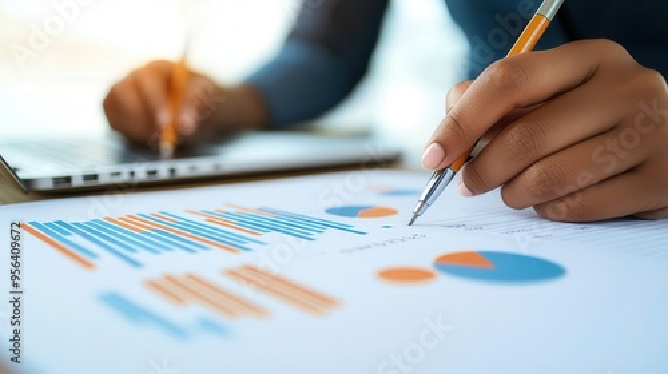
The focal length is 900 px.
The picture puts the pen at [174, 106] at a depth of 0.81 m.
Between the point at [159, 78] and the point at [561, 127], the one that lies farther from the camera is the point at [159, 78].
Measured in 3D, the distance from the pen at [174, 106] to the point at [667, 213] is 0.45 m.
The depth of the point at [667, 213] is 0.53 m.
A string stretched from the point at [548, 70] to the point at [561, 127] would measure 0.03 m.
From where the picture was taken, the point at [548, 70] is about 0.50 m away.
